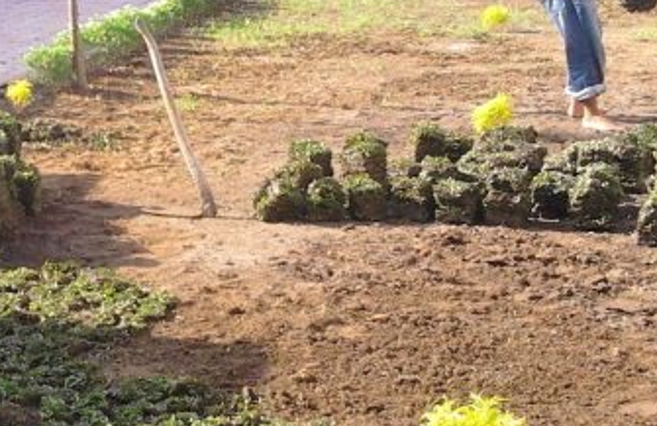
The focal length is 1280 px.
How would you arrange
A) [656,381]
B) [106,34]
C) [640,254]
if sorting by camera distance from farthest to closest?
[106,34], [640,254], [656,381]

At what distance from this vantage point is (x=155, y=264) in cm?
550

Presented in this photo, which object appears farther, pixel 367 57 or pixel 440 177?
pixel 367 57

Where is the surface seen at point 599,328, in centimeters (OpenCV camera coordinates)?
(97, 41, 479)

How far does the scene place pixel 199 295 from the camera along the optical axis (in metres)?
5.09

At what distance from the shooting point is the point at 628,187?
6.54 metres

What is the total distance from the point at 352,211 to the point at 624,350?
1871mm

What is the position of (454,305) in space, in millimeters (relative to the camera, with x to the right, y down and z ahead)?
(473, 348, 4992)

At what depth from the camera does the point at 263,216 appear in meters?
6.14

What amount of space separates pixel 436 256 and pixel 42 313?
1.72m

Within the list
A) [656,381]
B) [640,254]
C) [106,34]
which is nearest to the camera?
[656,381]

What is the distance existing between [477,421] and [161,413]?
106 centimetres

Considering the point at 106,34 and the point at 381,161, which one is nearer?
the point at 381,161

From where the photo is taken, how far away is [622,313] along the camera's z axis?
4.96 metres

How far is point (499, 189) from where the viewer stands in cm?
603

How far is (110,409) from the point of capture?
4041 mm

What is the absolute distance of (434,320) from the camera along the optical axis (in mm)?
4824

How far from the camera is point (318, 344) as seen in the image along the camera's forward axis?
4.60 metres

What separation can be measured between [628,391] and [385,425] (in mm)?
822

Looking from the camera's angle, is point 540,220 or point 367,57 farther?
point 367,57

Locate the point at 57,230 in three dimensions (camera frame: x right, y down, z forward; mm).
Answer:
(-1280, 87, 6007)

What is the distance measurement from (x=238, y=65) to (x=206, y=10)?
3311 millimetres

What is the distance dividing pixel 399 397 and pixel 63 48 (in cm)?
625
